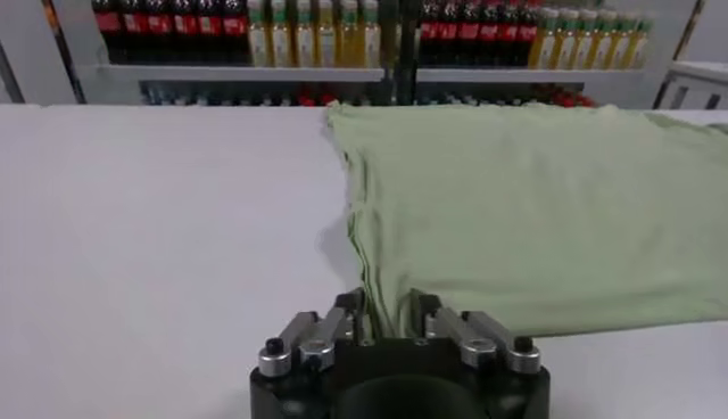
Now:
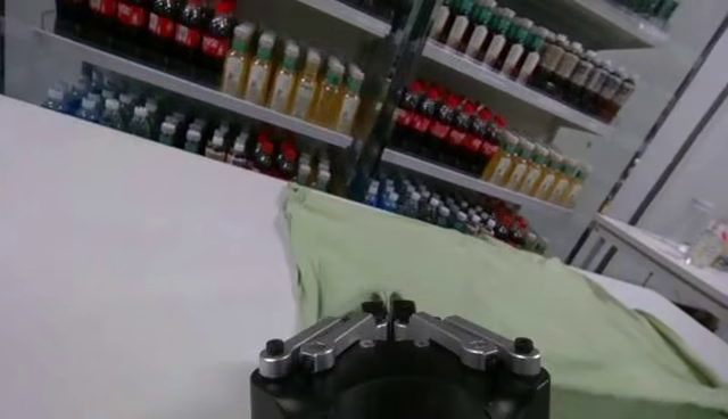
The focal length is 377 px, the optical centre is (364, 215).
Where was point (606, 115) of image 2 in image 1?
out of view
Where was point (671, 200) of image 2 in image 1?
out of view
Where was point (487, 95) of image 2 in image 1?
out of view
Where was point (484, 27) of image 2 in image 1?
out of view
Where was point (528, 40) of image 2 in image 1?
out of view
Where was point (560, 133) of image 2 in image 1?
out of view
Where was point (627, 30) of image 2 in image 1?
out of view
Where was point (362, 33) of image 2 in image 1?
out of view
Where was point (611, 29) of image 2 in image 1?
out of view
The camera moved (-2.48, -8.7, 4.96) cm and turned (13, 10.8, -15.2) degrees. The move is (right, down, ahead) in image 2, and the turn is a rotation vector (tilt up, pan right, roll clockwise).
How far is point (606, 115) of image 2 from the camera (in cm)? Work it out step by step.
In image 1: out of view, so can't triangulate
Depth ≈ 144.4 cm
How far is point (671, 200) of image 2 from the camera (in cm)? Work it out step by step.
In image 1: out of view, so can't triangulate
Depth ≈ 243.4 cm
